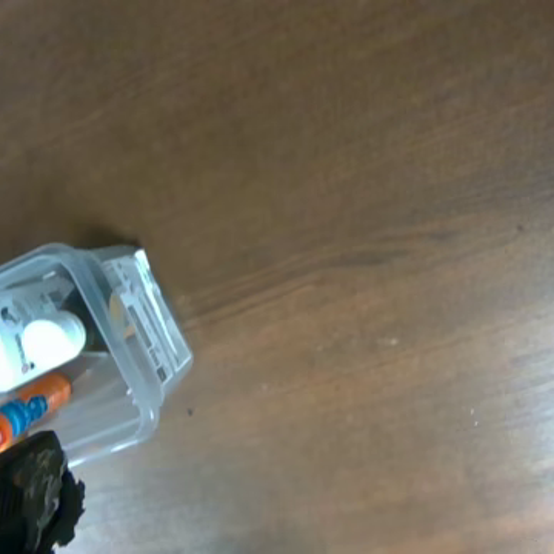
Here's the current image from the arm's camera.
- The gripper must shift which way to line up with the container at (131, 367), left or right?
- left
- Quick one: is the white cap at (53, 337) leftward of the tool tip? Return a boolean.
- true
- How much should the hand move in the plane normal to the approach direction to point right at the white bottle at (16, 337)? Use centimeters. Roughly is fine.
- left 18 centimeters, then down 10 centimeters
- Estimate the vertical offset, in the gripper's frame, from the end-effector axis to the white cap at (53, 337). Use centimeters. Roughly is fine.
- down 8 centimeters
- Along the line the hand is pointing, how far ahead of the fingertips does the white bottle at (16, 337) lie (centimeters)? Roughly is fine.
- 20 centimeters
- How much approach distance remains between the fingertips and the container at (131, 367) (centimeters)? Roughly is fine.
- 18 centimeters
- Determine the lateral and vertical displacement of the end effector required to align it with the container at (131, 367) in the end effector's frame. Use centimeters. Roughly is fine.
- left 11 centimeters, then down 11 centimeters
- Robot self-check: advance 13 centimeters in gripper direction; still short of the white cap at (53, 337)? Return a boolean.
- true
